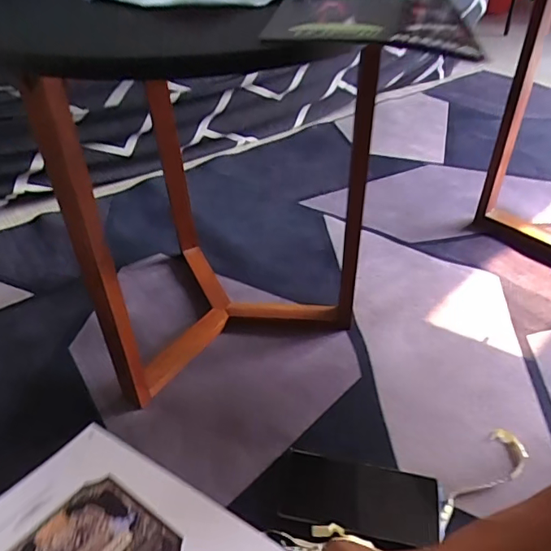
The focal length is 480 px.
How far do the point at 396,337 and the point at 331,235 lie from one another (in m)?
0.326

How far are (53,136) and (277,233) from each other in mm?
607

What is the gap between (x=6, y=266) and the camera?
0.925 meters

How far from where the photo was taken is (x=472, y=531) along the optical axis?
1.192 feet

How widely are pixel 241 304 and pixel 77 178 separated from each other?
0.382m

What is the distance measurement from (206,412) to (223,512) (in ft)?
0.608

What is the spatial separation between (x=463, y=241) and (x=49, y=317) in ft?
2.412

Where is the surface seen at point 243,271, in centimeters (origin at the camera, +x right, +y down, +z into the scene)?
(-5.7, -0.8, 85.3)

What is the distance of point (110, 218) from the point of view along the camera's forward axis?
107.0 cm

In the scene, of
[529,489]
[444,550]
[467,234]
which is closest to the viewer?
[444,550]

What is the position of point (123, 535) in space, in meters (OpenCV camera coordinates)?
(-0.131, 0.225, 0.417)

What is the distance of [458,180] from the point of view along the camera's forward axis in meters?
1.084

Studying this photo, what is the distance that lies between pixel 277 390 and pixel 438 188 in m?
0.662

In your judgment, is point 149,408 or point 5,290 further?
point 5,290

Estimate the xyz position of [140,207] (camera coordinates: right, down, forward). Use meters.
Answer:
(-0.302, -0.151, 1.078)

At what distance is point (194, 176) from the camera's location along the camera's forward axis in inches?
45.29

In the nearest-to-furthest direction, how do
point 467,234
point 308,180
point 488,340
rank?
point 488,340 < point 467,234 < point 308,180

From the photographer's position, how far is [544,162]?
1.175m

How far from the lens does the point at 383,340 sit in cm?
69.2

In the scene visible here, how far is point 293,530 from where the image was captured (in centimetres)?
49.3

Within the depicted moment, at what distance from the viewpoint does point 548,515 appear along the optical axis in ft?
1.178

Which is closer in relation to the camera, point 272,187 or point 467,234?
point 467,234

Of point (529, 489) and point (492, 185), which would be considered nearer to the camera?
point (529, 489)
